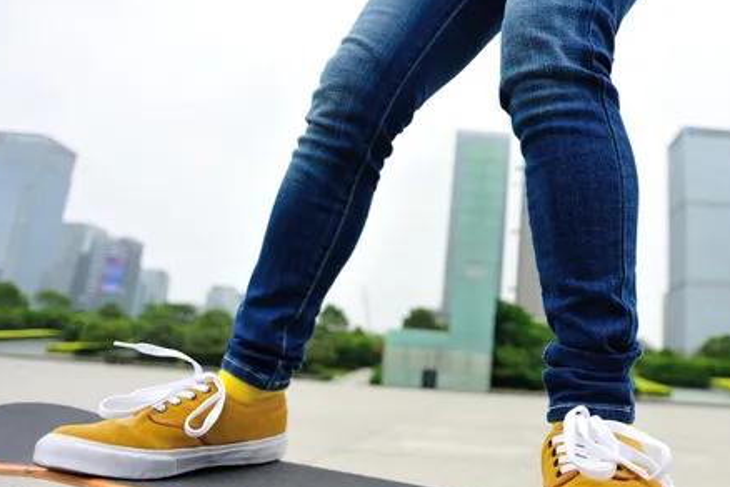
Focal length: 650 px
What's the distance from my viewpoint to the white shoe sole located at (150, 461), in millimetres? Format: JSON
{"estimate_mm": 640}
real length of the yellow sneaker located at (174, 429), in millimetres? Format: JSON
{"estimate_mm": 262}
How far off is the yellow sneaker located at (174, 429) from whoever took this picture, in millimetres? Format: JSON
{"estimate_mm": 663}
Kindly provide the distance between the white shoe sole located at (150, 461) and the yellow sneaker located at (174, 429). (in millimetres) Format: JSON
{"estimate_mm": 36}
Give me a length estimate for the white shoe sole located at (150, 461). (in millimetres) Format: JSON
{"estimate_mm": 242}
